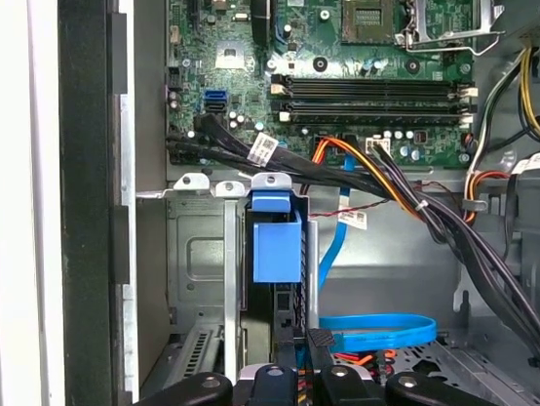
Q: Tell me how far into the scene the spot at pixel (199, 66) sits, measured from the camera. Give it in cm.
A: 30.2 cm
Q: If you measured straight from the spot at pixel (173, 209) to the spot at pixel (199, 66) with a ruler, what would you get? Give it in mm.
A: 115 mm
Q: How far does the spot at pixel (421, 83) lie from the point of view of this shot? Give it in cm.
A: 30.3 cm
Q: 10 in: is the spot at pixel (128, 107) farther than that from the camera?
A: nope
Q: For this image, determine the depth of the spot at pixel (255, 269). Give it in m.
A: 0.167 m
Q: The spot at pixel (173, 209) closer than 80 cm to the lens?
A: yep
